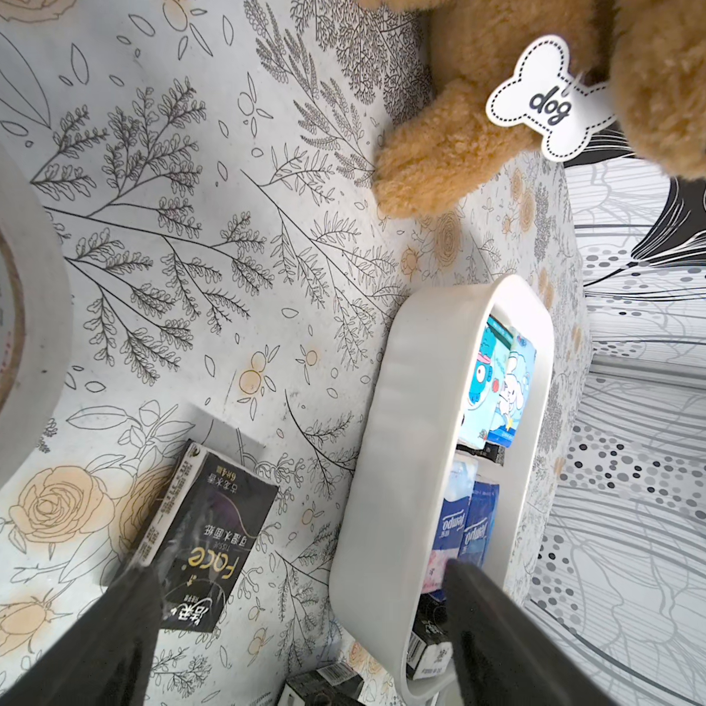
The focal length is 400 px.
Prompt: How far are the pincers' tips from the white storage box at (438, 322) (m)?
Response: 0.177 m

